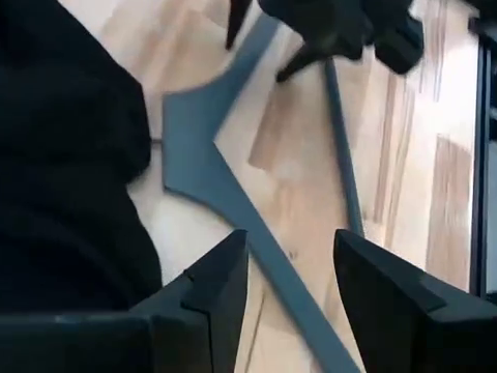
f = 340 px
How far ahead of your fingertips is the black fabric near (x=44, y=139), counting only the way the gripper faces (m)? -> 0.078 meters
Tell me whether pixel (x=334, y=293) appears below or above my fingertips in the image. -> below
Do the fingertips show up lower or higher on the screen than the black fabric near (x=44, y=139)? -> lower
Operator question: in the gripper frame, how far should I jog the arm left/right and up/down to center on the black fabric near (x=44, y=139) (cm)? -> 12.7 centimeters left, then 2.0 centimeters up
